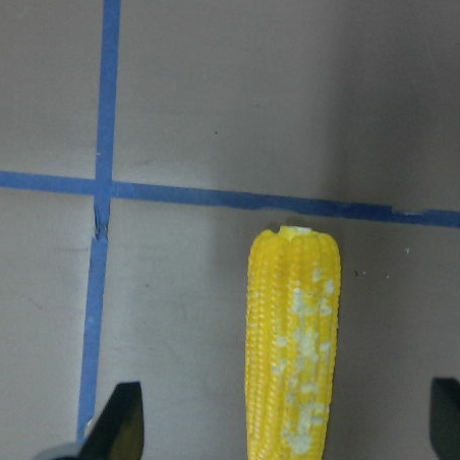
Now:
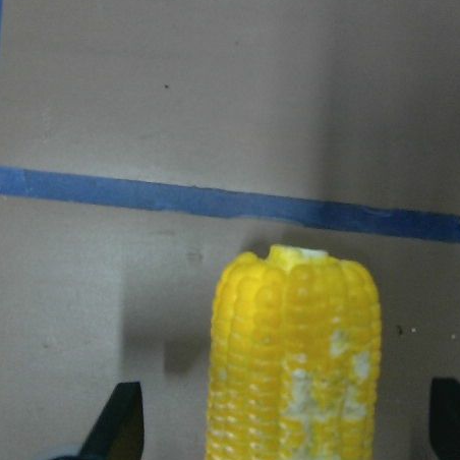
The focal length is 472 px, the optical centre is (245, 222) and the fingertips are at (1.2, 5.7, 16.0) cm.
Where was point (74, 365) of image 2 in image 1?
[164, 296]
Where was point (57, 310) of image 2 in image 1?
[154, 264]
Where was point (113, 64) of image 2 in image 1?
[184, 120]
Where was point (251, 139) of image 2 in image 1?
[267, 163]
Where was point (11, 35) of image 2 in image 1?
[122, 103]
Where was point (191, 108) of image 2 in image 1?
[231, 145]
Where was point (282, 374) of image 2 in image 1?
[288, 291]
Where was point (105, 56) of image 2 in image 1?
[179, 115]
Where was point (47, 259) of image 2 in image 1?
[148, 234]
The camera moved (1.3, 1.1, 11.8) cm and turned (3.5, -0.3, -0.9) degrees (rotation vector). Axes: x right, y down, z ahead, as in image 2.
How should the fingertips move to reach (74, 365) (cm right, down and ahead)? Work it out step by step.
Same point in image 1: (164, 296)
Lens distortion: small
With the camera's turn undone = (164, 296) rotated by (-3.5, 0.3, 0.9) degrees = (164, 324)
Parallax in x = 164 - 74 = 90 px
Pixels from centre = 164 - 245 = -81 px
Depth = (focal length · move right - pixels from centre · move ahead) / parallax = (472 · 1.3 - (-81) · 11.8) / 90 = (613.6 - (-955.8)) / 90 = 1569.4 / 90 = 17.4 cm
Right of the camera = (x - centre x) · depth / focal length = (74 - 245) · 17.4 / 472 = -6.3 cm
Down from the camera = (y - centre y) · depth / focal length = (365 - 222) · 17.4 / 472 = 5.3 cm
Offset = (right, down, depth) - fingertips = (-6.3, 5.3, 17.4) - (1.2, 5.7, 16.0) = (-7.5, -0.4, 1.4) cm
Would the fingertips close on that exact spot? no
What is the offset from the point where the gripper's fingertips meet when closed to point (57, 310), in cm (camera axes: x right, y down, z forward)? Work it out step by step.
Same point in image 1: (154, 264)
Lens distortion: small
With the camera's turn undone = (154, 264) rotated by (-3.5, 0.3, 0.9) degrees = (155, 292)
Parallax in x = 155 - 57 = 98 px
Pixels from centre = 155 - 245 = -90 px
Depth = (focal length · move right - pixels from centre · move ahead) / parallax = (472 · 1.3 - (-90) · 11.8) / 98 = (613.6 - (-1062)) / 98 = 1675.6 / 98 = 17.1 cm
Right of the camera = (x - centre x) · depth / focal length = (57 - 245) · 17.1 / 472 = -6.8 cm
Down from the camera = (y - centre y) · depth / focal length = (310 - 222) · 17.1 / 472 = 3.2 cm
Offset = (right, down, depth) - fingertips = (-6.8, 3.2, 17.1) - (1.2, 5.7, 16.0) = (-8.0, -2.5, 1.1) cm
Would the fingertips close on that exact spot? no
